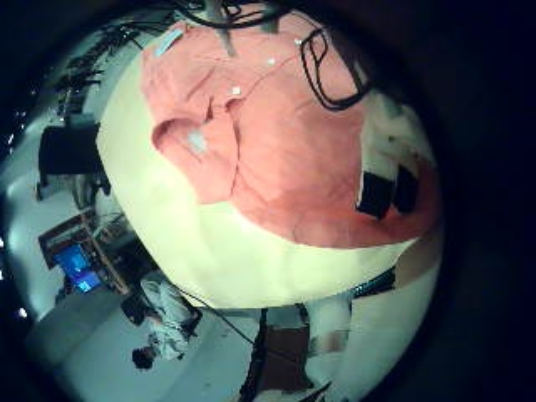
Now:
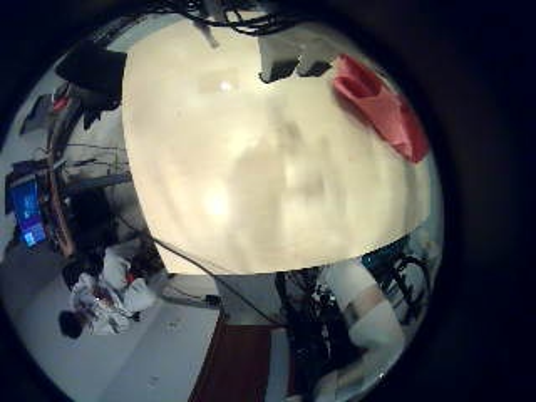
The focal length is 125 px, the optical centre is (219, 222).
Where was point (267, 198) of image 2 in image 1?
[222, 268]
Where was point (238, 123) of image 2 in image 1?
[185, 226]
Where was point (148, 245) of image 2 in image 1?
hidden
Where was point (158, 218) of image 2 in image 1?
[174, 277]
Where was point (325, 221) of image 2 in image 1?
[274, 278]
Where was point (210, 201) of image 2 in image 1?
[194, 270]
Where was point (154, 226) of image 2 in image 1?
[174, 281]
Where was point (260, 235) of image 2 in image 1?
[229, 287]
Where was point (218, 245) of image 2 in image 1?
[210, 291]
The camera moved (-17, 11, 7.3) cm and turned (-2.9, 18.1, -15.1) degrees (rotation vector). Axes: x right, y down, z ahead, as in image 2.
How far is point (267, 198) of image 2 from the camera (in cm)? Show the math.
Match in image 1: (222, 268)
Lens distortion: small
Without the rotation = (222, 268) rotated by (2.9, -18.1, 15.1) degrees = (170, 257)
Shift in x = 170 − 267 = -97 px
Pixels from centre = 170 − 219 = -49 px
Depth = (focal length × move right − pixels from centre × move ahead) ÷ shift = (125 × (-17) − (-49) × 7.3) ÷ (-97) = (-2125 − (-357.7)) ÷ (-97) = -1767.3 ÷ (-97) = 18.2 cm
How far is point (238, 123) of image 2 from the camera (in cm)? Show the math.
Match in image 1: (185, 226)
Lens distortion: too large to triangulate
Depth by eye ≈ 14.8 cm
